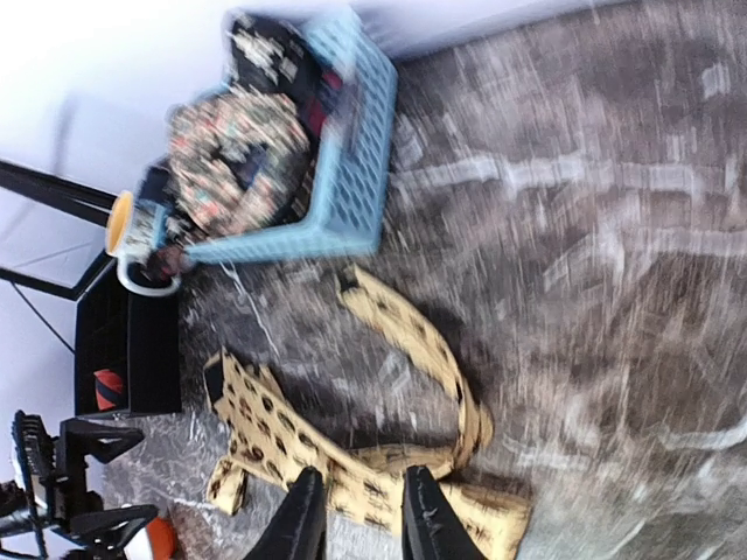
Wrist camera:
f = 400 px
<question>Is the blue basket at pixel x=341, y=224 left or right of the gripper, and by how much?</question>
<answer>left by 0.7 inches</answer>
<question>do i go right to grab the mug at pixel x=135, y=226?</question>
<answer>no</answer>
<question>How much reach is still needed along the approach axis to get level with the mug at pixel x=135, y=226?</question>
<answer>approximately 13.7 inches</answer>
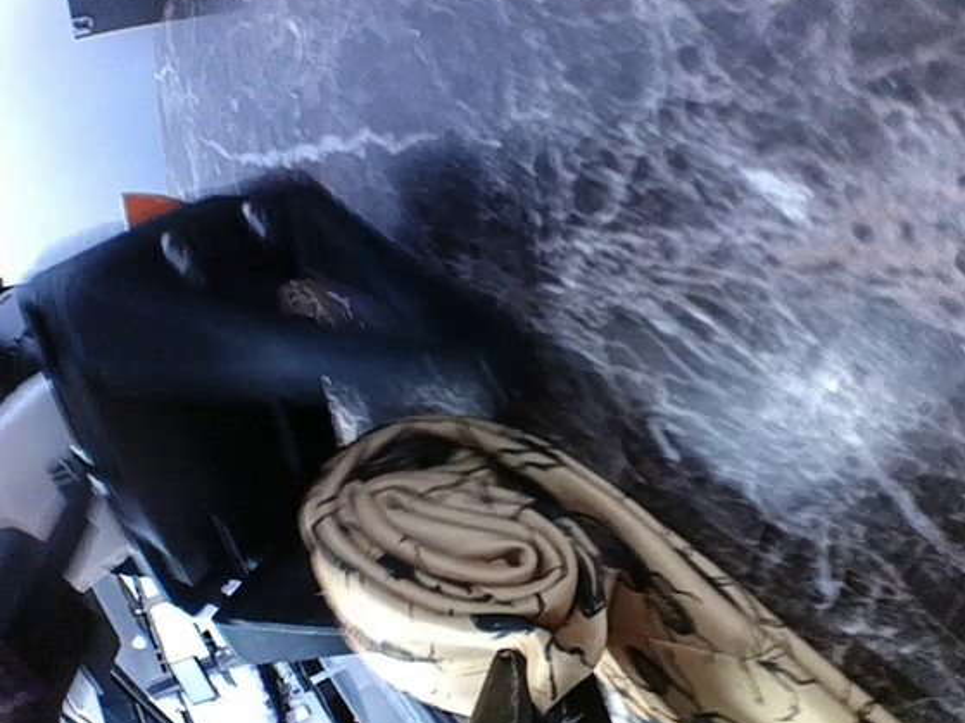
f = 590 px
<question>Is the tan fabric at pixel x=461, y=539 left or right of the gripper, and by how much?</question>
<answer>left by 0.5 inches</answer>
<question>How much reach is still needed along the approach axis to get level with the tan fabric?</question>
<answer>approximately 0.3 inches</answer>
